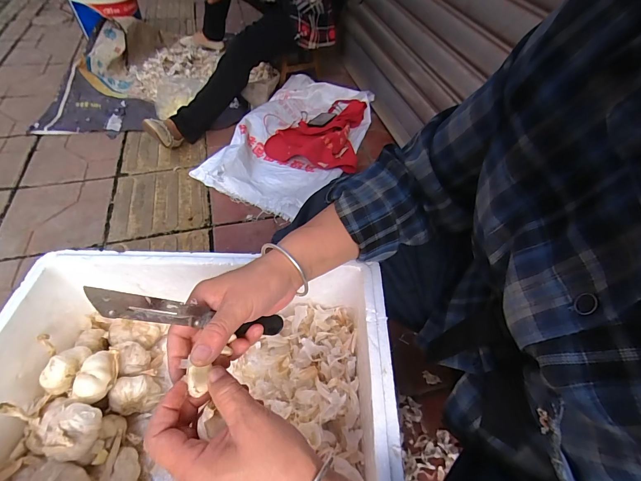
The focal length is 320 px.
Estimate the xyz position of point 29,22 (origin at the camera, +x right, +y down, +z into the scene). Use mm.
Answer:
(-1796, -1345, 1955)

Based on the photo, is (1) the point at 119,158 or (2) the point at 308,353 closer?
(2) the point at 308,353

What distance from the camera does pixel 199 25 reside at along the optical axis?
214.5cm

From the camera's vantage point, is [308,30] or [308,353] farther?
[308,30]

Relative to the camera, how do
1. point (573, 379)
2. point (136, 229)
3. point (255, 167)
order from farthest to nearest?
1. point (255, 167)
2. point (136, 229)
3. point (573, 379)

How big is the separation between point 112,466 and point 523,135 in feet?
1.70

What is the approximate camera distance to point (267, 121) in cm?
126.7

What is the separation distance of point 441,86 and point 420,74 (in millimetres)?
141

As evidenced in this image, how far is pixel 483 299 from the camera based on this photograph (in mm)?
340

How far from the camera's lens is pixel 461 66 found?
0.93 m

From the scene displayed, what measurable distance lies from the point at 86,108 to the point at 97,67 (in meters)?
0.25

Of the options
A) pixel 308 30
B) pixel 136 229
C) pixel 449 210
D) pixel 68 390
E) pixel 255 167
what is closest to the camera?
pixel 449 210

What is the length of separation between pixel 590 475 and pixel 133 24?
2103 millimetres

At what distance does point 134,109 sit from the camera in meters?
1.38

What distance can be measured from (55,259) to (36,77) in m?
1.68

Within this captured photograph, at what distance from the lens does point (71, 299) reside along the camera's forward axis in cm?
43.0

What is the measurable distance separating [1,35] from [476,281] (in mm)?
2612

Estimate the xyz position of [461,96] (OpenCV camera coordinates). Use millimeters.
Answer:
(438, -447, 982)

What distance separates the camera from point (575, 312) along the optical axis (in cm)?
18.7

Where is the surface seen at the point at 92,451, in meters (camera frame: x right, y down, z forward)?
(-0.252, 0.232, 0.350)

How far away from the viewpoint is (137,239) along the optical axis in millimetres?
945

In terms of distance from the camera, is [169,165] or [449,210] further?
[169,165]

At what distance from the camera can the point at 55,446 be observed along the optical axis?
0.32m
